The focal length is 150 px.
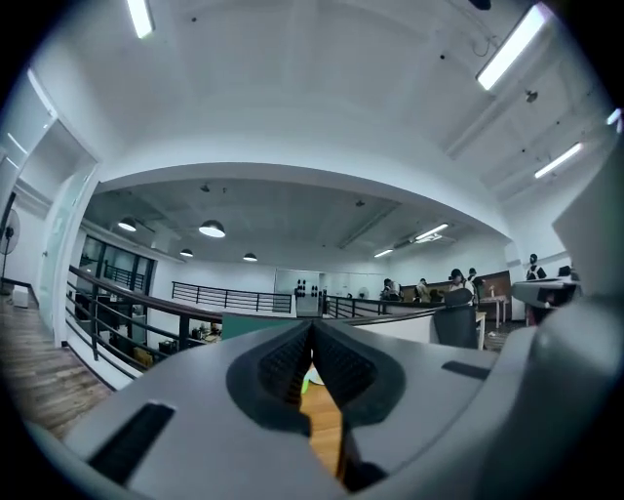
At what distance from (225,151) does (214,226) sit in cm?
185.0

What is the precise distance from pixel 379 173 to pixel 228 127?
5.535 ft

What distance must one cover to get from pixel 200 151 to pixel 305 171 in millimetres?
1087

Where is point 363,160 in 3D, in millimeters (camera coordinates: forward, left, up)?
(1338, -534, 911)

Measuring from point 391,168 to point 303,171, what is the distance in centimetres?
99.1

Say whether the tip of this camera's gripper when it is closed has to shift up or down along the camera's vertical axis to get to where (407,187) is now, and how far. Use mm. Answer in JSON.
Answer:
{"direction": "up", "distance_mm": 730}

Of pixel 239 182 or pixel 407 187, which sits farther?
pixel 239 182

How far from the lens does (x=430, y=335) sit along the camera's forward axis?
90.2 centimetres

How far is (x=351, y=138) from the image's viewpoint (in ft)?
4.569

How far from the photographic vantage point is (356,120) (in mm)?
1492

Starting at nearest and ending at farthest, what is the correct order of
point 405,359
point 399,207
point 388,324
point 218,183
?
1. point 405,359
2. point 388,324
3. point 218,183
4. point 399,207

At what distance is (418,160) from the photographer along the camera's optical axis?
1561 mm

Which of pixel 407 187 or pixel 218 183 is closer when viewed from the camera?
pixel 407 187

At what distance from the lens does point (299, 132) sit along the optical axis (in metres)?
1.293

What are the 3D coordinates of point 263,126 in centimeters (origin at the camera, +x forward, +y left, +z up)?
(124.6, 50.2, 129.3)

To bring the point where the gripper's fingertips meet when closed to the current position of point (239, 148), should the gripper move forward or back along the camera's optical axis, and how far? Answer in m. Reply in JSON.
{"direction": "forward", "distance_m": 1.040}

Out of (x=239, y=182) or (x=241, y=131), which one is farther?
(x=239, y=182)

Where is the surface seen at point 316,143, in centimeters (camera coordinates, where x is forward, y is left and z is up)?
(129.1, -5.1, 106.4)

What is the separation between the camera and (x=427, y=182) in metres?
1.485

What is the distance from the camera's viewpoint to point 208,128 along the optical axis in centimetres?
115.6

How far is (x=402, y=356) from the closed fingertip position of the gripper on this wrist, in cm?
6.7

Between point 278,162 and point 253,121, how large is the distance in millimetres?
721

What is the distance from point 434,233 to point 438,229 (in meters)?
0.359

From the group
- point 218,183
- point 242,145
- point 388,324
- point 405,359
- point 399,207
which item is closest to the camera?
point 405,359

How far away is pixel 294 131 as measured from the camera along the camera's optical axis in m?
1.286

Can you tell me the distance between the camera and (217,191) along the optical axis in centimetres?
305.1

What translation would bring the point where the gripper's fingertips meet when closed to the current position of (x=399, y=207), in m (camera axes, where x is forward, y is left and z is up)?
(3.583, -2.460, 1.216)
